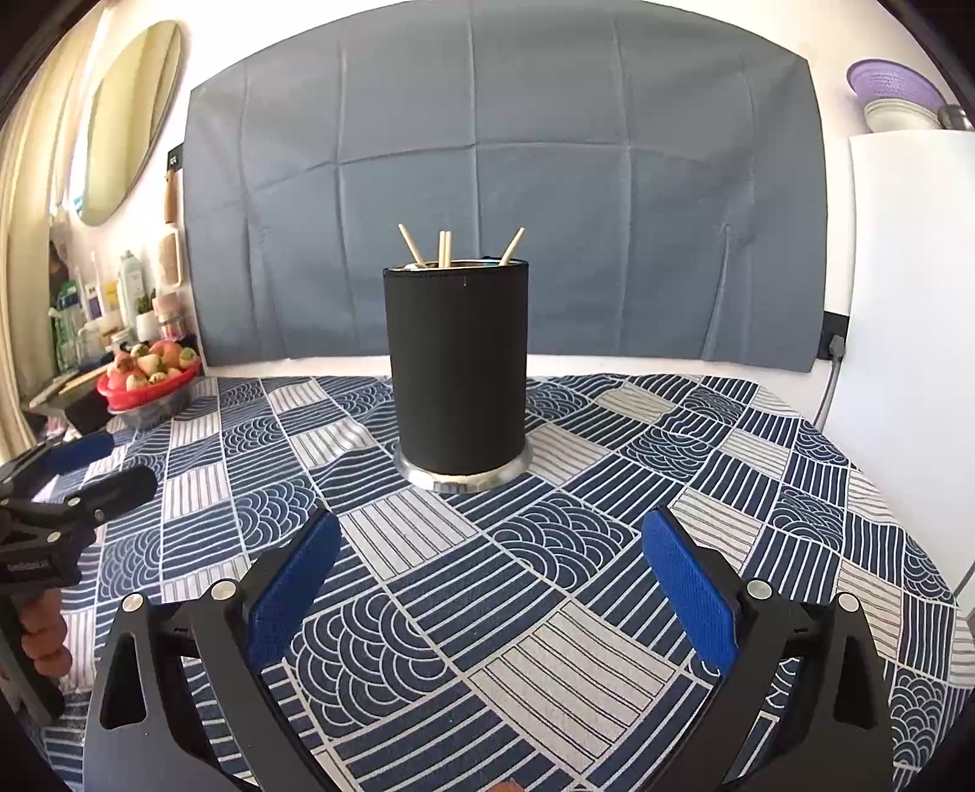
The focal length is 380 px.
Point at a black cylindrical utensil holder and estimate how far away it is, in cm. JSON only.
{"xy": [458, 323], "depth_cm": 23.1}
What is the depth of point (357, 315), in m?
0.54
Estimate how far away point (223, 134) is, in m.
0.41
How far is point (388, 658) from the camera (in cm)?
15.0
